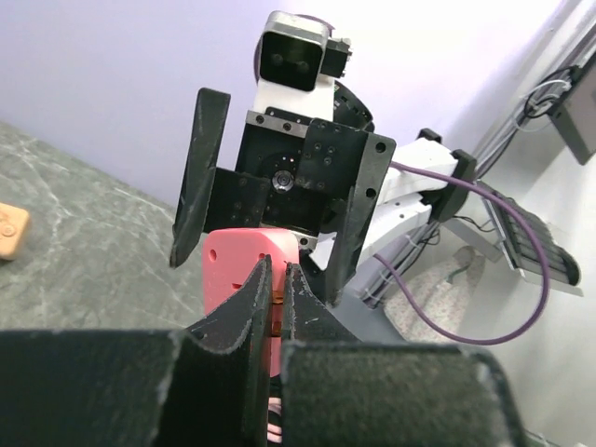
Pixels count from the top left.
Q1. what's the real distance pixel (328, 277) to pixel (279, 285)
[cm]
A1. 10

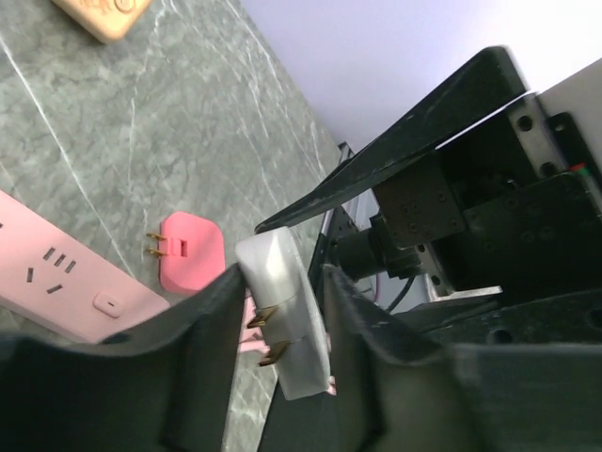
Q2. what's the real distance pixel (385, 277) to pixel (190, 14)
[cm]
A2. 49

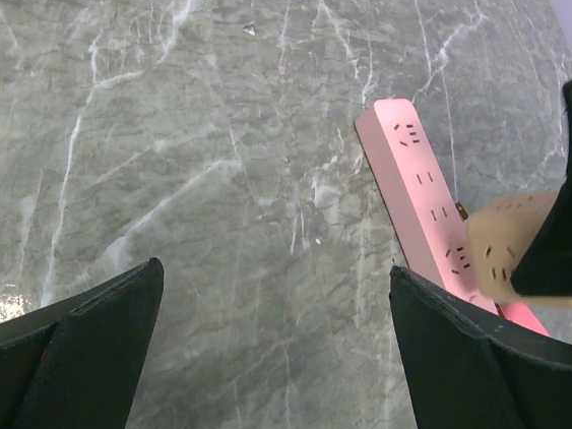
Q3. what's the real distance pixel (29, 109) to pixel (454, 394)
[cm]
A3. 22

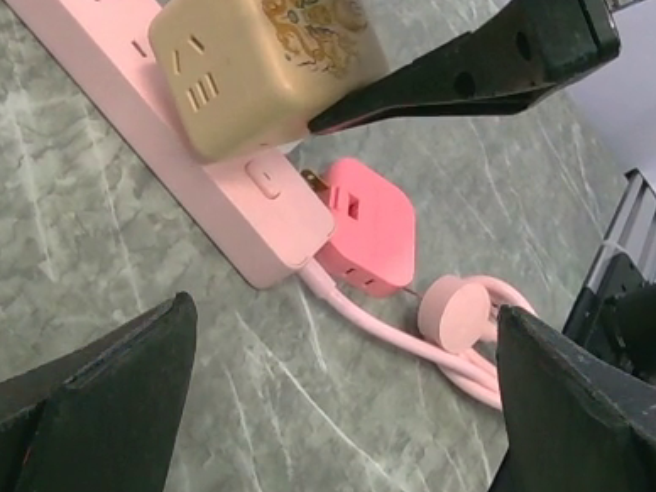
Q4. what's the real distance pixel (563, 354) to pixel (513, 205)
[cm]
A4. 39

